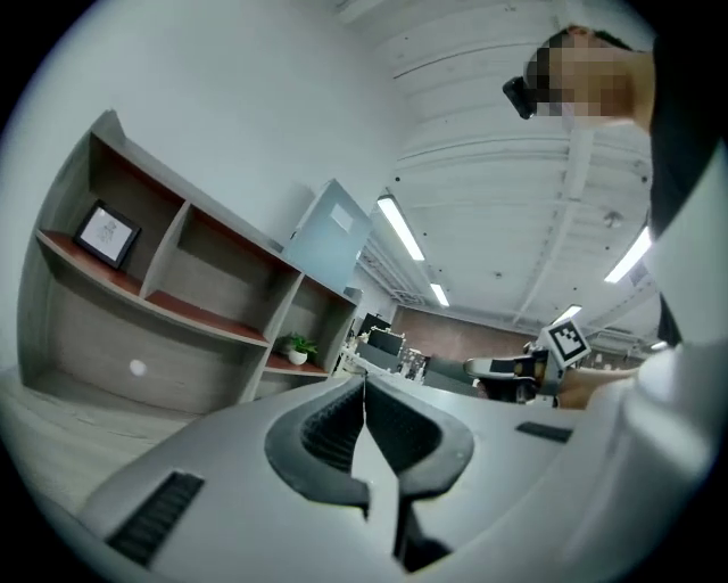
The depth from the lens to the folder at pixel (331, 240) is 536 mm.
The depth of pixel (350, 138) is 644 mm.
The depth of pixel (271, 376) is 550 mm.
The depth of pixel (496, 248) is 2169 mm.
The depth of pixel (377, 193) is 844 mm.
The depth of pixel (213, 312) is 387 mm.
